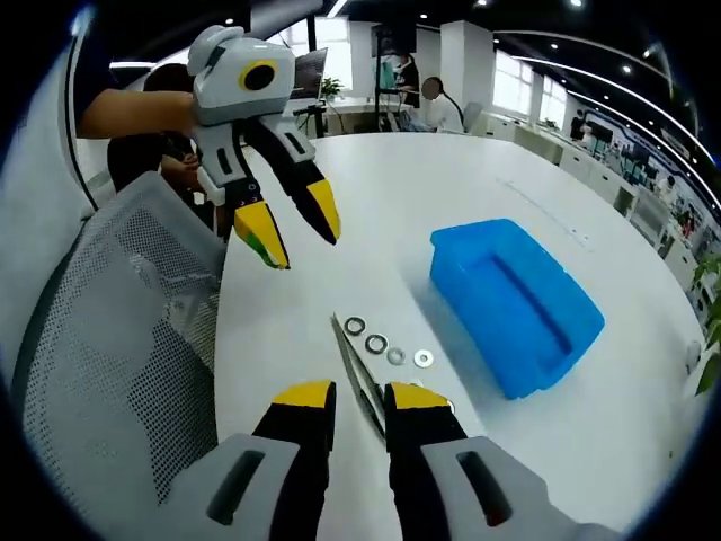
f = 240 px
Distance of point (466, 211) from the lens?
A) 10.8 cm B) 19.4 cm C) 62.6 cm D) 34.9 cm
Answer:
D) 34.9 cm
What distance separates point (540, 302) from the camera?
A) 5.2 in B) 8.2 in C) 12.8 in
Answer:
B) 8.2 in
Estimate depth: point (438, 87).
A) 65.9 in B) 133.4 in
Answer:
A) 65.9 in
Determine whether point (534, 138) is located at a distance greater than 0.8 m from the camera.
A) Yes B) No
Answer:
A) Yes
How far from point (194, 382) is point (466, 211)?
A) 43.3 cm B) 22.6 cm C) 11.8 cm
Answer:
A) 43.3 cm
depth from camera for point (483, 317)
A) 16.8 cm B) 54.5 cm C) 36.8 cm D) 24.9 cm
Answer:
A) 16.8 cm
